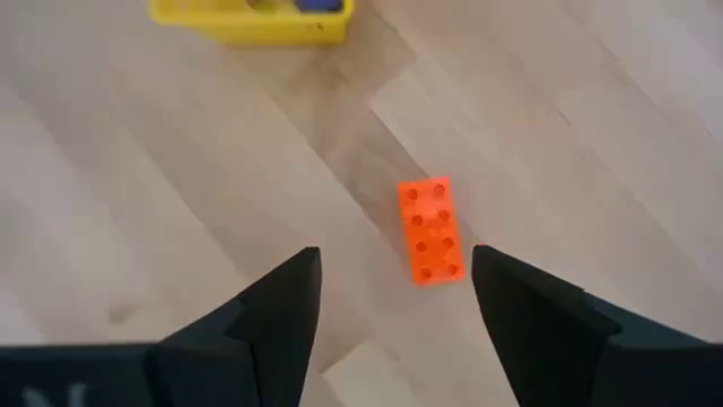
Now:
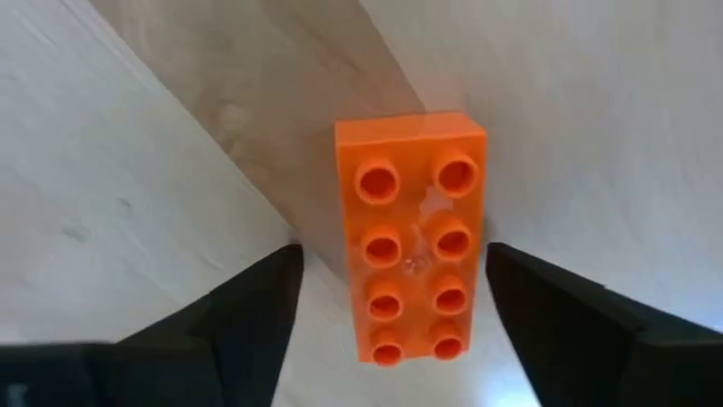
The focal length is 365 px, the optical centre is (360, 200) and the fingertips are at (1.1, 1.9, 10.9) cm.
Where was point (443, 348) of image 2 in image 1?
[452, 268]
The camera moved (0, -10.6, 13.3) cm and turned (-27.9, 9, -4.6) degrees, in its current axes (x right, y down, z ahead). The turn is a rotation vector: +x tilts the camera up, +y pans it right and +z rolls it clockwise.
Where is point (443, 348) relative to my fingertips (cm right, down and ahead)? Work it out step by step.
Match in image 1: (452, 268)
Lens distortion: small
Without the rotation = (452, 268) rotated by (27.9, -9, 4.6) degrees = (395, 91)
Shift in y = 91 − 348 = -257 px
Pixels from centre = 91 − 200 = -109 px
Depth = (focal length × move down − pixels from centre × move ahead) / shift = (365 × (-10.6) − (-109) × 13.3) / (-257) = (-3869 − (-1449.7)) / (-257) = -2419.3 / (-257) = 9.4 cm
Right of the camera = (x − centre x) × depth / focal length = (443 − 360) × 9.4 / 365 = 2.1 cm
Down from the camera = (y − centre y) × depth / focal length = (348 − 200) × 9.4 / 365 = 3.8 cm
From the fingertips = (right, down, depth) − fingertips = (2.1, 3.8, 9.4) − (1.1, 1.9, 10.9) = (1.0, 1.9, -1.5) cm
If I closed now, would that point be between the fingertips? maybe
